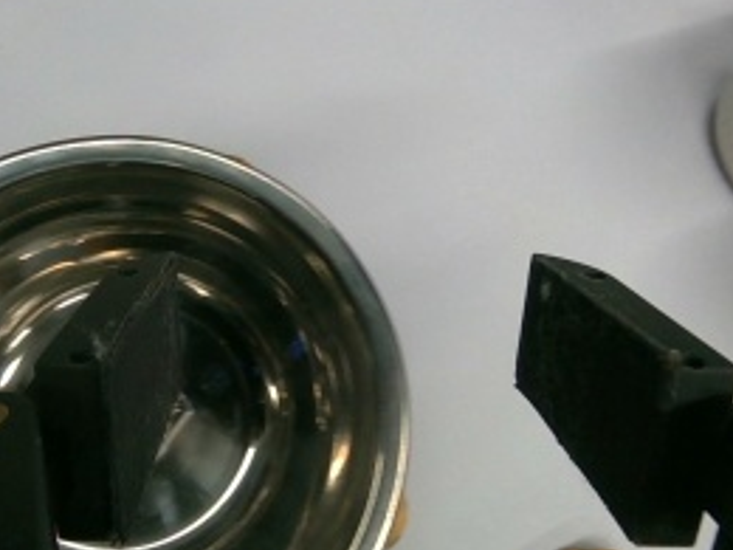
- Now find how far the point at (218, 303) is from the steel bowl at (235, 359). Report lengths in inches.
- ~0.8in
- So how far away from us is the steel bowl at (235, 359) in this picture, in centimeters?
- ~19.2cm
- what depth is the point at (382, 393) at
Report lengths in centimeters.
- ~16.2cm
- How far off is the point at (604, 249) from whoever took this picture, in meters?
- ~0.262m
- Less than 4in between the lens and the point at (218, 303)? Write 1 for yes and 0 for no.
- 0
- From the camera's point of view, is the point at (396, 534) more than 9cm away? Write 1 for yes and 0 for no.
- 1
